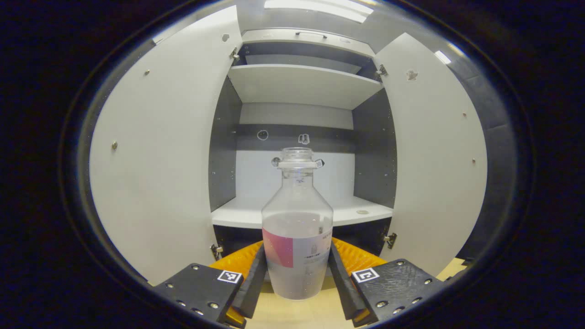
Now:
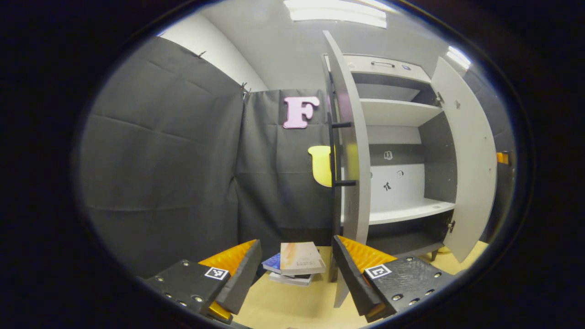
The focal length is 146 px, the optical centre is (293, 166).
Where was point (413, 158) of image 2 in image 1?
[340, 145]
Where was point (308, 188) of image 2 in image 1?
hidden
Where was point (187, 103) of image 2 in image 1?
out of view
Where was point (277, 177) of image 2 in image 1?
hidden
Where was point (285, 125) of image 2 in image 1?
hidden
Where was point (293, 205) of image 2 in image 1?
hidden
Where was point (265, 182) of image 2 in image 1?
hidden
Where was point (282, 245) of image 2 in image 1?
hidden
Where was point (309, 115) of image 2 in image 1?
hidden
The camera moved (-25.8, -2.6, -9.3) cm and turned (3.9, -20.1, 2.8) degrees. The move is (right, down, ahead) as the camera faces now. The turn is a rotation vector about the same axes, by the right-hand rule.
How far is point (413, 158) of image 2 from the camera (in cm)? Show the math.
Match in image 1: (340, 145)
Lens distortion: too large to triangulate
Estimated depth ≈ 59.2 cm
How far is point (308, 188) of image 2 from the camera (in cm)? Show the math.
Match in image 1: hidden, so can't triangulate
Estimated depth ≈ 96.0 cm
